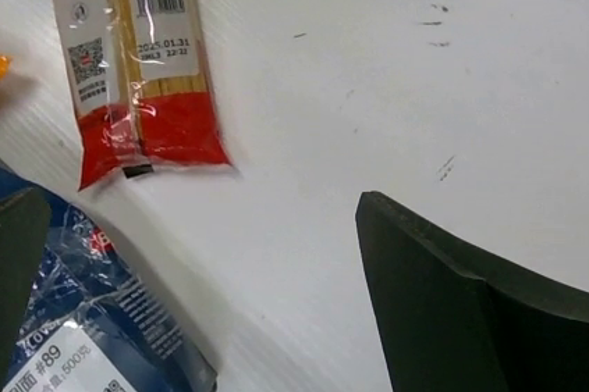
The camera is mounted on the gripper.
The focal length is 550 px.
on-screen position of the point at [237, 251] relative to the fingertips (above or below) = below
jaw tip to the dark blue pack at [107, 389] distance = 0.151 m
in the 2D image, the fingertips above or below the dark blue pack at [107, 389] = above
